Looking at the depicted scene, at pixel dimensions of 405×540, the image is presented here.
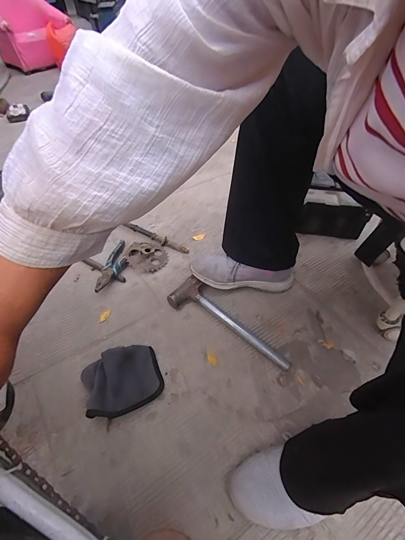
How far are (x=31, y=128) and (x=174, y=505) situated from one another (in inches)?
19.87

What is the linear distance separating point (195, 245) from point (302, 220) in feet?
0.973

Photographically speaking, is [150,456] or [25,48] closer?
[150,456]

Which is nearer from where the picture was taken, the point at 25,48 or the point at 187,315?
the point at 187,315

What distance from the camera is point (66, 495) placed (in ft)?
1.411

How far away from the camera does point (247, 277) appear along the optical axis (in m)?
0.647

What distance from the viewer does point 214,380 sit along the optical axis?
546mm

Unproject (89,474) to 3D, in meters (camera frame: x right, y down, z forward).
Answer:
(-0.179, 0.323, 0.449)

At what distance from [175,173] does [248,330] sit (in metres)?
0.452

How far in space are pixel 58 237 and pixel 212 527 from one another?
0.451 m

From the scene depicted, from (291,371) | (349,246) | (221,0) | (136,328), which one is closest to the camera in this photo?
(221,0)

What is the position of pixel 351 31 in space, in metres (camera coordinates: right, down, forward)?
(0.108, -0.173, 0.206)

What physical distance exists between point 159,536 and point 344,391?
1.332ft

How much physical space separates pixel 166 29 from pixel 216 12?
1.33 inches

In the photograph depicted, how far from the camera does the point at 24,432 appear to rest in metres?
0.489

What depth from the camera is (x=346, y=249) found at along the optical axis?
2.558 feet

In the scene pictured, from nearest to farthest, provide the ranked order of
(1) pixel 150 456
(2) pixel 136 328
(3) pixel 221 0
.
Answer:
(3) pixel 221 0, (1) pixel 150 456, (2) pixel 136 328

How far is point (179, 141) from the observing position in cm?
22.1

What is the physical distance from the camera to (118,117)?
208 millimetres

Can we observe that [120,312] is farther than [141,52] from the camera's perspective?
Yes

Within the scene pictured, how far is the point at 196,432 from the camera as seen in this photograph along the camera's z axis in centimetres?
48.6

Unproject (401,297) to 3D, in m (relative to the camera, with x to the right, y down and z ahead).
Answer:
(0.370, 0.052, 0.529)

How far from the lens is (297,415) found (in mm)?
505
